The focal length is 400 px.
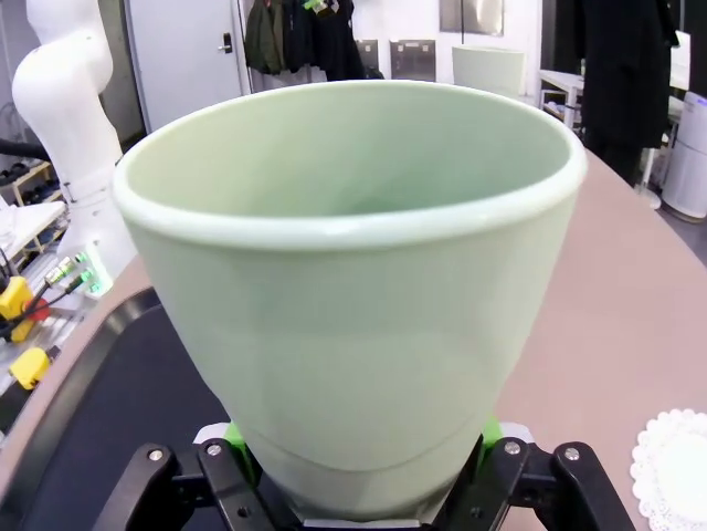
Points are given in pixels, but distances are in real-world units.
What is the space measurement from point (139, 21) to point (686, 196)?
4.869 metres

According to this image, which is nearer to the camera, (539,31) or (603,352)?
(603,352)

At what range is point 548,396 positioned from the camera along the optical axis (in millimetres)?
212

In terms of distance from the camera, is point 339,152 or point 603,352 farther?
point 603,352

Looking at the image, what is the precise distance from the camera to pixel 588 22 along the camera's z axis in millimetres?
1408

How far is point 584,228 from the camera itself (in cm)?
36.2

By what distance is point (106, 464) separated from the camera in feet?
0.596

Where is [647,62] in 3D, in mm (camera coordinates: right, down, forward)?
(1242, -914, 1197)

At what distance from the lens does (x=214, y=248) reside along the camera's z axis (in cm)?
4.7

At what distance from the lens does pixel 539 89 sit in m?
2.981

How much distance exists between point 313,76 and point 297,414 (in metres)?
3.889

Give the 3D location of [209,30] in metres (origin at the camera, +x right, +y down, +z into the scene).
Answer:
(-1.380, -2.317, 3.086)

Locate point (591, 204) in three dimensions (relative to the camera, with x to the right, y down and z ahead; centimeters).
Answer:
(27.4, -8.5, 40.6)

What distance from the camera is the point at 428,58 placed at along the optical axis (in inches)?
128.98

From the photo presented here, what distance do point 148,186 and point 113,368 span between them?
0.234m

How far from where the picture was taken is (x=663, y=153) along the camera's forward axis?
89.54 inches

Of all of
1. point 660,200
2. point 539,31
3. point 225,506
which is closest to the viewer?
point 225,506

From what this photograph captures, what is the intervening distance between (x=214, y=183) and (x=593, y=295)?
11.56 inches

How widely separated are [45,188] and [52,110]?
2702mm

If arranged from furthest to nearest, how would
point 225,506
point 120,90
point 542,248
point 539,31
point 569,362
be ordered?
point 120,90 → point 539,31 → point 569,362 → point 225,506 → point 542,248

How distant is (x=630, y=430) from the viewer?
18.2 cm

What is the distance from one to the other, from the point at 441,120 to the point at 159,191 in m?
0.073

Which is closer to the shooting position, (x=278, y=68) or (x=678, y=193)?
(x=678, y=193)
